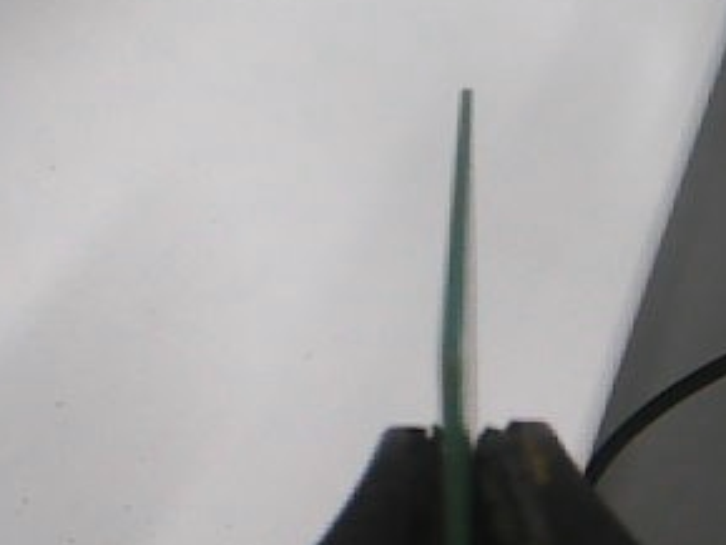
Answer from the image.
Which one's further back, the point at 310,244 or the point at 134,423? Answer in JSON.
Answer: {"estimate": "point at 310,244"}
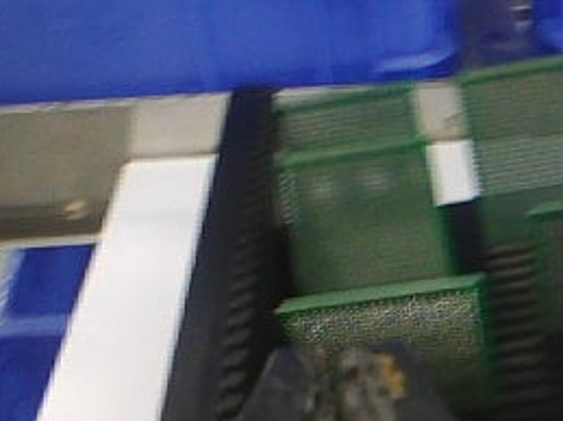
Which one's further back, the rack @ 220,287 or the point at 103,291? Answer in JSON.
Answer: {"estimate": "point at 103,291"}
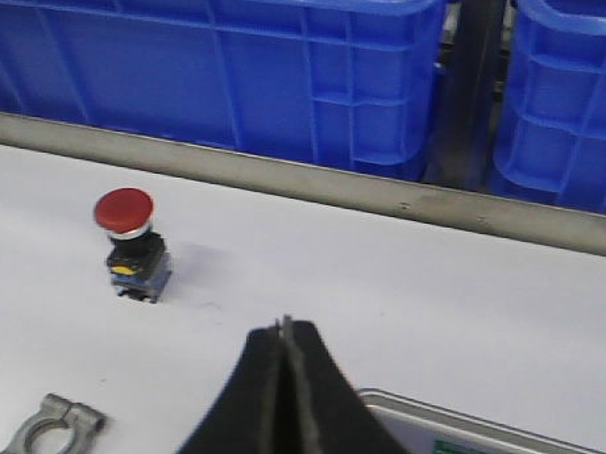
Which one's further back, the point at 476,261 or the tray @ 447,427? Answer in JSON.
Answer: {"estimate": "point at 476,261"}
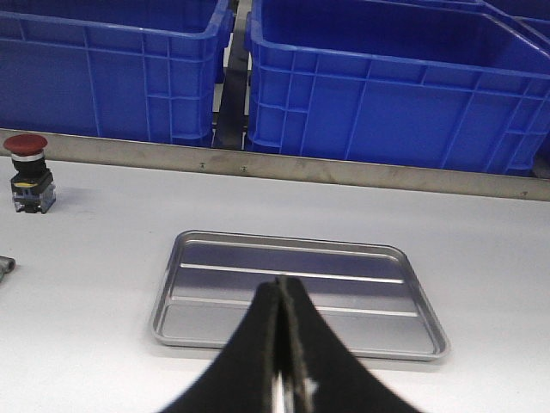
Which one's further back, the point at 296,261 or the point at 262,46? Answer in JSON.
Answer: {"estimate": "point at 262,46"}
